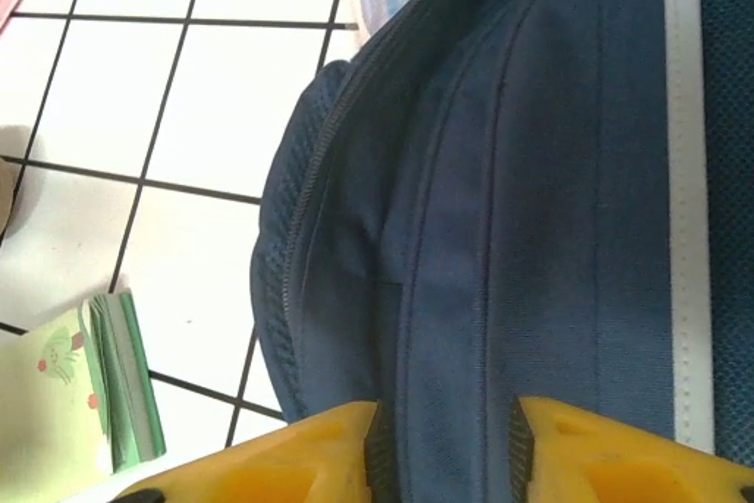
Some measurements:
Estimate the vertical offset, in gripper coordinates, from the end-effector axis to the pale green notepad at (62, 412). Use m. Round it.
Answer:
Down: 0.15 meters.
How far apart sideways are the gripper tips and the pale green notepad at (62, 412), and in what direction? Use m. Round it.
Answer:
Left: 0.20 meters.
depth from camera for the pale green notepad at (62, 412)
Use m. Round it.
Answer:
0.30 meters.
